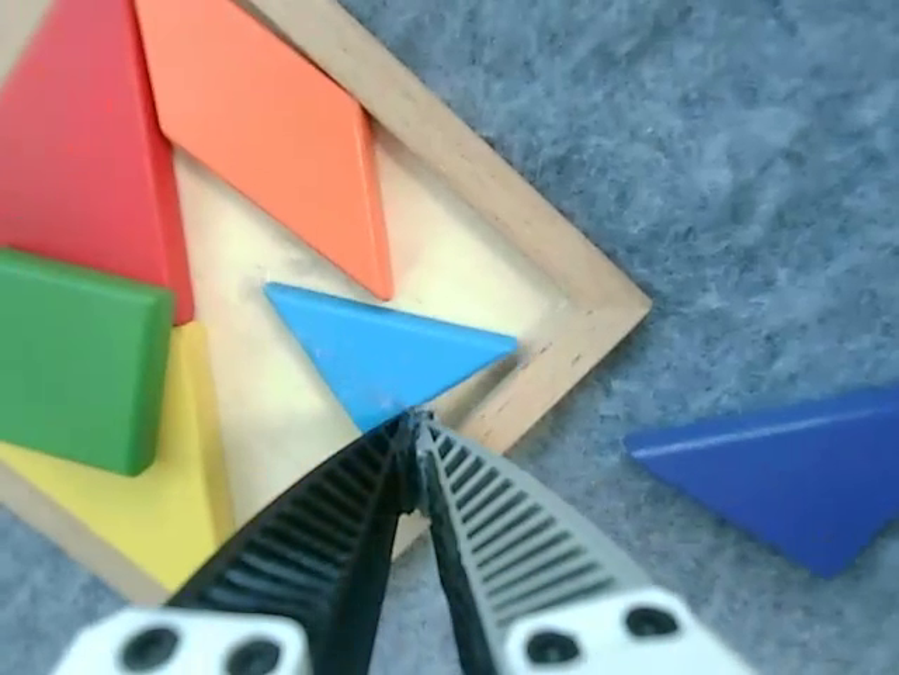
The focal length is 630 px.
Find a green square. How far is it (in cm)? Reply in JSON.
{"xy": [77, 353], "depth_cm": 11.1}
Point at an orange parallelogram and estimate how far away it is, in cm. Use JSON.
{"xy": [268, 141], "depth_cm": 10.7}
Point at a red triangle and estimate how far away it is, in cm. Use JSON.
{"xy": [77, 141], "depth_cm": 11.0}
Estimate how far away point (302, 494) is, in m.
0.099
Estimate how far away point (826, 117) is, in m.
0.107
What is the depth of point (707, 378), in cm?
12.0
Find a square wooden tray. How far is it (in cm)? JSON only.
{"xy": [565, 281], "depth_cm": 11.1}
